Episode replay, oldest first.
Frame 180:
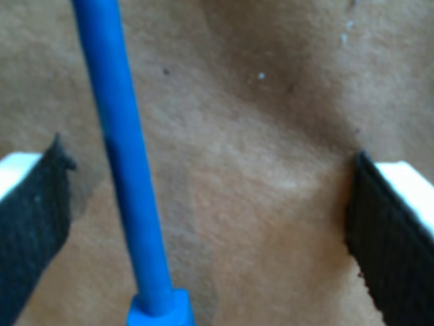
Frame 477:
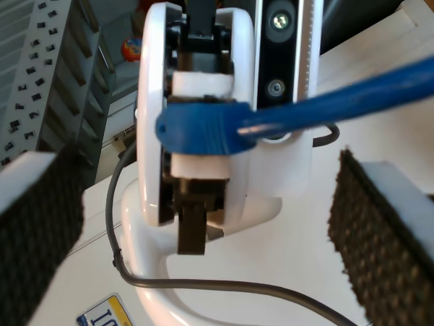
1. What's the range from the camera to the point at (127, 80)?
The depth is 186.5 in.
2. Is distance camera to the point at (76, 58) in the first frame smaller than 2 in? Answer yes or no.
no
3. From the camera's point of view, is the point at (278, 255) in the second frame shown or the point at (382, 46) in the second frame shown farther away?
It would be the point at (382, 46) in the second frame shown.
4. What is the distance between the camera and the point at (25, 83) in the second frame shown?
133.0 in from the camera.
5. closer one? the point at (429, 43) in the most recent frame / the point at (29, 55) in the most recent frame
The point at (429, 43) in the most recent frame is closer to the camera.
